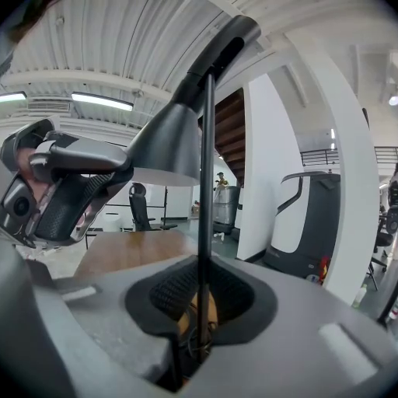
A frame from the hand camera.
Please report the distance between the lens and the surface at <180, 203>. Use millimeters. around 3864 millimeters
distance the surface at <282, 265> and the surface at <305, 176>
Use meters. around 0.904 meters
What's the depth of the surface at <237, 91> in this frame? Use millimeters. around 1420 millimeters
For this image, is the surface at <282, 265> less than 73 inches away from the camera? yep
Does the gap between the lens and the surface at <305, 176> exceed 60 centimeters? yep
